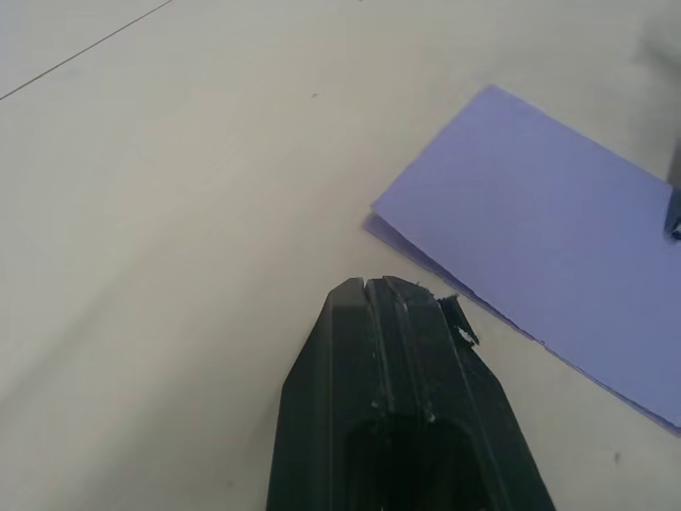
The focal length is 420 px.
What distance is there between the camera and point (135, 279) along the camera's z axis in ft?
0.335

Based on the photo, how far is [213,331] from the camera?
0.095 meters

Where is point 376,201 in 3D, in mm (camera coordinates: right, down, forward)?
(10, -15, 118)

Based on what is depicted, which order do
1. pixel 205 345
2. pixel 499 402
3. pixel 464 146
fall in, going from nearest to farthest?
pixel 499 402
pixel 205 345
pixel 464 146

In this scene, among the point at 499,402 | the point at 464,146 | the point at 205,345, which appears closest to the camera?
the point at 499,402

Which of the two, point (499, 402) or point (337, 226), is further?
point (337, 226)

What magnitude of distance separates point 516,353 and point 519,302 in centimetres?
1.3

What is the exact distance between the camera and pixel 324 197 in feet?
0.396

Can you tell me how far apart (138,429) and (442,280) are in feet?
0.247

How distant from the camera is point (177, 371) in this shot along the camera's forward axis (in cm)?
9.0

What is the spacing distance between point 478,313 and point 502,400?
1.82 inches

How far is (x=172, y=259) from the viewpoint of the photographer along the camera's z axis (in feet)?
0.348

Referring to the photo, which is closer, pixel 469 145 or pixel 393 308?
pixel 393 308

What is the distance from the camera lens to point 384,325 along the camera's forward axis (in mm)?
67

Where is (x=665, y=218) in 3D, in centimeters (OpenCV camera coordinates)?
(10.2, -1.1, 13.0)

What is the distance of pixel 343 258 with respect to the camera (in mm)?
110

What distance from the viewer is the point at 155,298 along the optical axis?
10.0cm

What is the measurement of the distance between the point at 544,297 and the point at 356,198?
5.7cm

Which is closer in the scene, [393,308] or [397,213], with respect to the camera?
[393,308]

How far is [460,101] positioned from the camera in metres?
0.150

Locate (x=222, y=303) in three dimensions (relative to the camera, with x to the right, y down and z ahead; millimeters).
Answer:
(-28, 12, 100)
